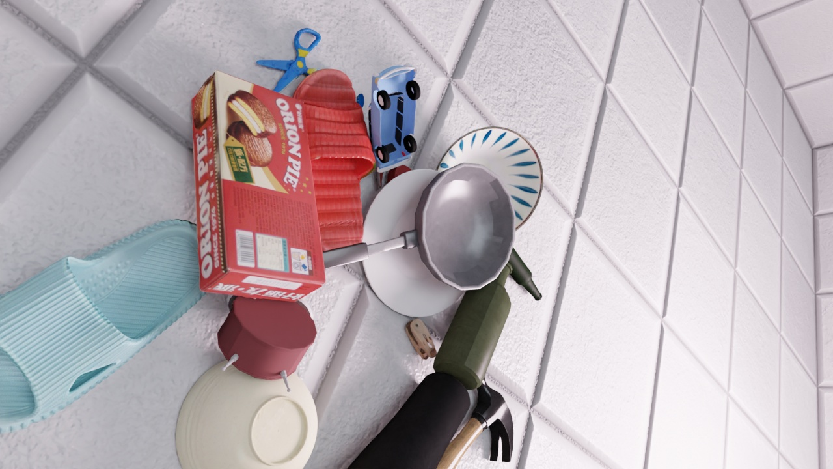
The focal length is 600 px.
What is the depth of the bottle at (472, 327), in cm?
86.3
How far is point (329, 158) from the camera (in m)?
0.720
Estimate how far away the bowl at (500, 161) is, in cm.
92.3
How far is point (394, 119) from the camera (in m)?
0.736
